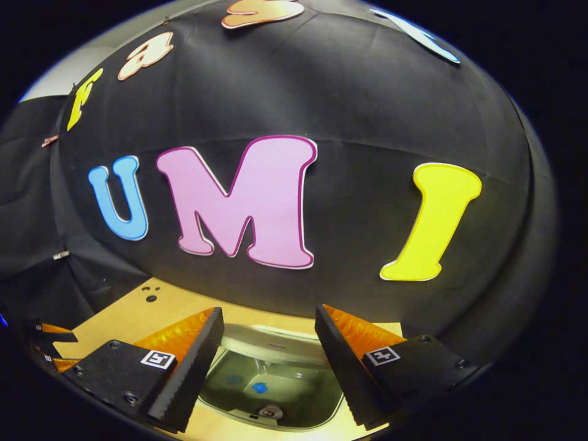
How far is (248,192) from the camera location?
1.178ft

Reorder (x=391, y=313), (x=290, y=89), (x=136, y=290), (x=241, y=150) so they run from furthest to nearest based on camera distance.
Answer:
(x=136, y=290) → (x=391, y=313) → (x=241, y=150) → (x=290, y=89)

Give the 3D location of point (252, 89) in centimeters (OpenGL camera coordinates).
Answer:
(-6.2, 26.4, -27.0)

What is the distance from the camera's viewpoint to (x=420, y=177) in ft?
0.922

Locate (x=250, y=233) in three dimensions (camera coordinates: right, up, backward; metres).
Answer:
(-0.090, -0.029, -0.403)

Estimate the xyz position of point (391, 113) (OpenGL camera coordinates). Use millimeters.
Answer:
(166, 196, -248)

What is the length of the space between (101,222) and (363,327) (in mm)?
894

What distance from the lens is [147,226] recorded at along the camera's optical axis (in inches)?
18.29

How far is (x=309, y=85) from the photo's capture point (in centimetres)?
25.3

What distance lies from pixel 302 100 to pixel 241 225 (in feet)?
0.972

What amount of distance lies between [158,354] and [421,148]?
1.331 feet

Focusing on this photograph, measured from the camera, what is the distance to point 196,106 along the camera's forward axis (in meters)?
0.296

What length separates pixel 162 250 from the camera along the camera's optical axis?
0.516 meters

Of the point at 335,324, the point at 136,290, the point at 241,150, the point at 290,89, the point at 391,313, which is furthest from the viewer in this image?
the point at 136,290

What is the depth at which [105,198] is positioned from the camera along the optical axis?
0.429 meters

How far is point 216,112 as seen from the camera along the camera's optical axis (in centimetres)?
29.8

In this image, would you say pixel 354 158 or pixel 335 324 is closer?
pixel 335 324

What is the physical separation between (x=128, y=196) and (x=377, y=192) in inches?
24.39

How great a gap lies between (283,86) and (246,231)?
13.03 inches

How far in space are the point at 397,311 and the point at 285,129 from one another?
0.589 meters

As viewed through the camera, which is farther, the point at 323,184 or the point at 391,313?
the point at 391,313

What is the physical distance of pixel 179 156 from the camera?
1.145ft

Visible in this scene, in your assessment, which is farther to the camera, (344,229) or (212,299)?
(212,299)
